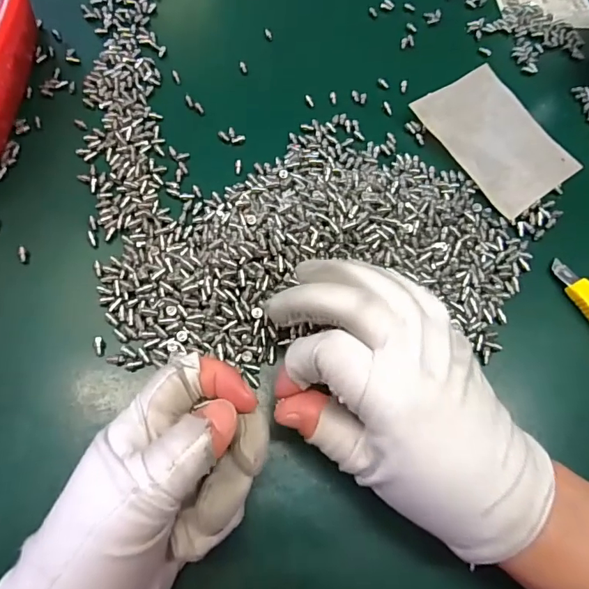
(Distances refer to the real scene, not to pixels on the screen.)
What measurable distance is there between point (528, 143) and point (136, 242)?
29.3 cm

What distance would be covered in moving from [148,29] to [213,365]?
0.950ft

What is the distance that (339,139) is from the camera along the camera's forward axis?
12.81 inches

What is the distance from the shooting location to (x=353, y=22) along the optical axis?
1.203ft

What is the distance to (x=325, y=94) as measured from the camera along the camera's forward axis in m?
0.34

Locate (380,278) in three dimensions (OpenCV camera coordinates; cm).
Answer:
(4.1, -1.0, 22.4)

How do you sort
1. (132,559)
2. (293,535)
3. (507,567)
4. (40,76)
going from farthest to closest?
1. (40,76)
2. (293,535)
3. (507,567)
4. (132,559)

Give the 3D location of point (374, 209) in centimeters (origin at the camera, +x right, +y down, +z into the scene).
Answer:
(5.1, -5.7, 29.0)

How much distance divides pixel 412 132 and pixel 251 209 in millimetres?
142

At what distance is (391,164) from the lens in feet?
1.06

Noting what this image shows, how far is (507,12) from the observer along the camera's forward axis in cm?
38.5

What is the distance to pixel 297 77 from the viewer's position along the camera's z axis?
0.34 metres

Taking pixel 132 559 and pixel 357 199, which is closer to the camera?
pixel 132 559

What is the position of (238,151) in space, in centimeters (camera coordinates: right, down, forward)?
(-4.1, -10.5, 31.6)

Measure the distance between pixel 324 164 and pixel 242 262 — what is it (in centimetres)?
9.8

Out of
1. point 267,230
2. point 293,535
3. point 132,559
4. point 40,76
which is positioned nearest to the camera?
point 132,559

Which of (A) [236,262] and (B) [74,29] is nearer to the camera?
(A) [236,262]

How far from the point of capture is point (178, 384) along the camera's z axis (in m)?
0.22

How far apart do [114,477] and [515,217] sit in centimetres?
28.4

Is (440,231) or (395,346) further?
(440,231)

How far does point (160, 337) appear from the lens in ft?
0.88

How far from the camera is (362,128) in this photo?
1.083 feet

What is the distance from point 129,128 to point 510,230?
27.6cm
